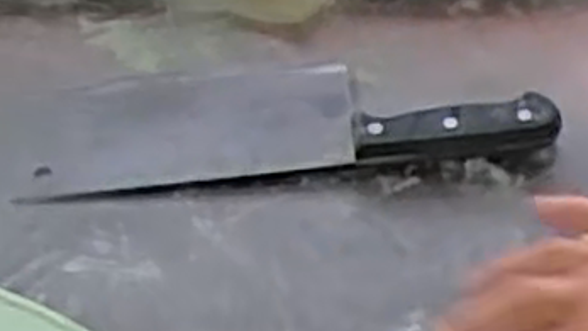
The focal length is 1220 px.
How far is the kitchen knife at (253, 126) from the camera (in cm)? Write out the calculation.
Edges: (32, 146), (553, 102)
Real span across the view ≈ 28.4 cm
Span in pixels = √((553 − 32)² + (146 − 102)²) = 523 px
Depth = focal length × real span / span in pixels = 1220 × 28.4 / 523 = 66.2 cm
